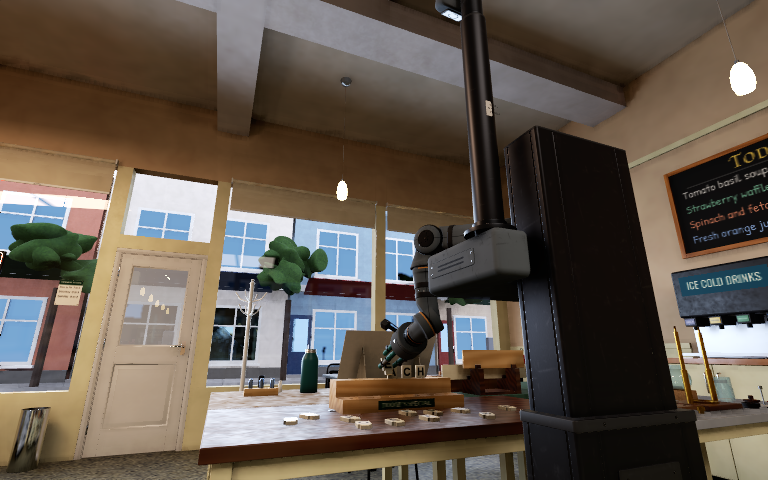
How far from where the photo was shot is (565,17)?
11.683 ft

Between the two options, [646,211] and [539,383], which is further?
[646,211]

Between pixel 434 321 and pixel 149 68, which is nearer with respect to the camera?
pixel 434 321

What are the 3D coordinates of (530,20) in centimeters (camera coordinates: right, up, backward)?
(138.4, 207.4, -359.3)

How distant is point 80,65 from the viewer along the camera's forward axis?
4162mm

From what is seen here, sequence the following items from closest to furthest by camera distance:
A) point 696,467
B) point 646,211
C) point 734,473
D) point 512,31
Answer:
point 696,467, point 734,473, point 512,31, point 646,211

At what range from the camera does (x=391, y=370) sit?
128.1 centimetres

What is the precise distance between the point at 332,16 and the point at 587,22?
240.8cm

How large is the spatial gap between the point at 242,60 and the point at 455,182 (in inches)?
142.96

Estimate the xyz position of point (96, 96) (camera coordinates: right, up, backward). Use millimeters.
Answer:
(-3351, 1673, -4432)

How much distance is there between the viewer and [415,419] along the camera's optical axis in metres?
1.054

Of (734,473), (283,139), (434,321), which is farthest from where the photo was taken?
(283,139)

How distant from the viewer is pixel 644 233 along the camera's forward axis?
406.4cm

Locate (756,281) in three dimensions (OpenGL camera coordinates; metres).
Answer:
(2.744, -0.306, -2.801)

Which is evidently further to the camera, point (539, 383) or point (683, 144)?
point (683, 144)

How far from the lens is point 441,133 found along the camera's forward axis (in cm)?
544.4

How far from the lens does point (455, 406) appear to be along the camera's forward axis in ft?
4.205

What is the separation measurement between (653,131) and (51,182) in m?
6.446

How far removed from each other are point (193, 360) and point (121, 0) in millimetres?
3527

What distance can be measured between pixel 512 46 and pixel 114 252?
472.2 centimetres

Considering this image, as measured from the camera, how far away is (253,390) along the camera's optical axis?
1.614 metres

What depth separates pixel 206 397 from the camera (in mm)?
4067

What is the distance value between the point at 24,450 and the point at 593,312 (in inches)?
179.97
